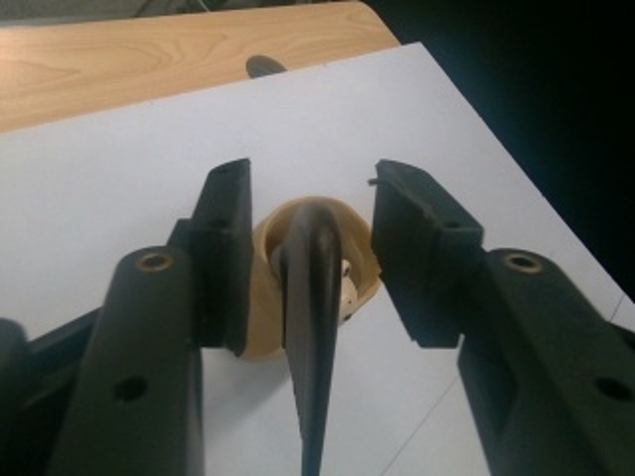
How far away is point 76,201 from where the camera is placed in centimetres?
24.7

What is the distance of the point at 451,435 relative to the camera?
1.029 ft

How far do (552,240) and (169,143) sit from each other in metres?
0.43

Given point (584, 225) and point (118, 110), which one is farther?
point (584, 225)

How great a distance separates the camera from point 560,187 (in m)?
0.72

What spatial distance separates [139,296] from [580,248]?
1.892ft

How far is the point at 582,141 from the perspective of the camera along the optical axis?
2.229ft

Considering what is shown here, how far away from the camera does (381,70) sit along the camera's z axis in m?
0.49

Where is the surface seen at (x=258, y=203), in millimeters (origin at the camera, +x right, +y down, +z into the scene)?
(-44, -26, 318)

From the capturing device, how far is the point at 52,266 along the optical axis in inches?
8.85

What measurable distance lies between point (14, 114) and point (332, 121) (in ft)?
0.84

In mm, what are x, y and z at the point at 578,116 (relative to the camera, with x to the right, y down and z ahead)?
(385, -181, 664)

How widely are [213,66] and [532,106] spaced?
20.91 inches

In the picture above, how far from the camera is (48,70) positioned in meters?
0.30

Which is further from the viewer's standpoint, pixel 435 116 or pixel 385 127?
pixel 435 116

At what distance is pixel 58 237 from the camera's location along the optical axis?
0.23m

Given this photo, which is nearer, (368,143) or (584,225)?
(368,143)
